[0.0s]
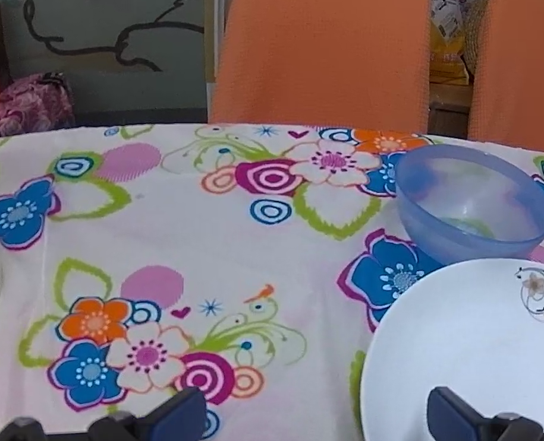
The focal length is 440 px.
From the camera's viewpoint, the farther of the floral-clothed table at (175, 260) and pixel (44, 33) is pixel (44, 33).
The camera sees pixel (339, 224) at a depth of 269 millimeters.
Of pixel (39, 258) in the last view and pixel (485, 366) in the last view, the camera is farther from pixel (39, 258) in the last view.
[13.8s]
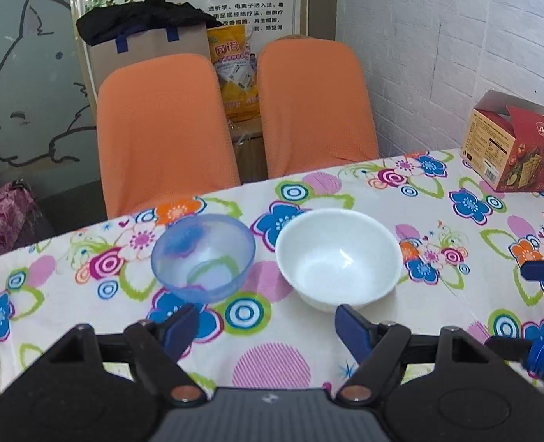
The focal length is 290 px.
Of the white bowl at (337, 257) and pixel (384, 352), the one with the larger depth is the white bowl at (337, 257).
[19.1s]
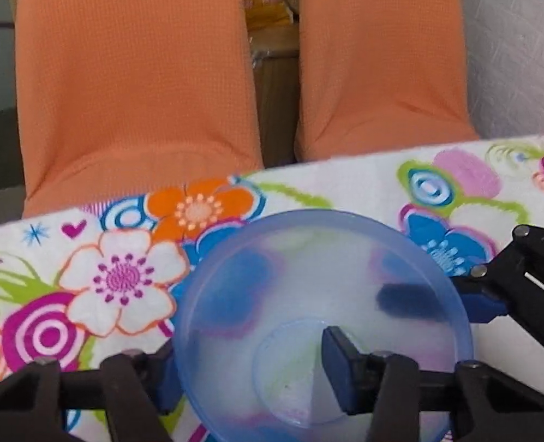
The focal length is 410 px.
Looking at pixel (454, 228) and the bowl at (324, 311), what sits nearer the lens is the bowl at (324, 311).
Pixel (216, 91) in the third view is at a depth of 579 millimeters.
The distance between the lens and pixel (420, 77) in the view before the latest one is 734 millimeters.
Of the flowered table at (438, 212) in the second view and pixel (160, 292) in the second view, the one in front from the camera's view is pixel (160, 292) in the second view.
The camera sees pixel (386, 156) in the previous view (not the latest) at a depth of 1029 millimeters.
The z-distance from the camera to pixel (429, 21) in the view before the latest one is 609 millimeters.
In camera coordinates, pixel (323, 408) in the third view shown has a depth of 140 millimeters.
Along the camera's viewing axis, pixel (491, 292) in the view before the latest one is 250 millimeters out.
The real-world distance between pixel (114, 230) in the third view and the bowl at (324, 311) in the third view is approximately 133 millimeters.
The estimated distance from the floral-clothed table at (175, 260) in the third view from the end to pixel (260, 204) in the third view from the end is 69 millimeters.
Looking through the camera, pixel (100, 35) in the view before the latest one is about 676 millimeters away.
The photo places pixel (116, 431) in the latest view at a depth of 65 millimeters.
